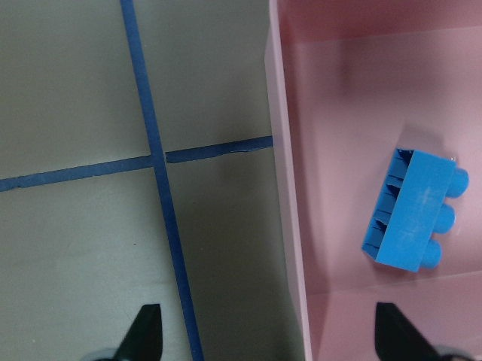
[INFO] gripper lateral delta to the blue block near 410,212 (inches): right by 4.9
[INFO] depth reading for the blue block near 410,212 (inches): 11.3
[INFO] the blue block near 410,212 vertical alignment error from the gripper axis, hand camera (inches): up by 0.7
